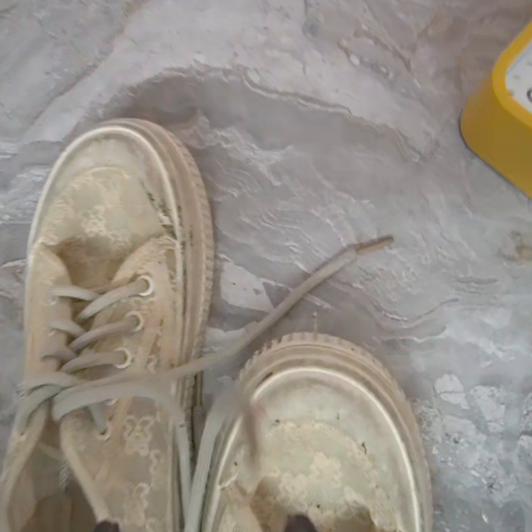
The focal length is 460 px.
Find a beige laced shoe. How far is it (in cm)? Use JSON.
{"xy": [120, 240], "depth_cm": 22.5}
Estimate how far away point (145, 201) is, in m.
0.222
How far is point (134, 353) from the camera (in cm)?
20.3
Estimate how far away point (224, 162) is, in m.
0.265
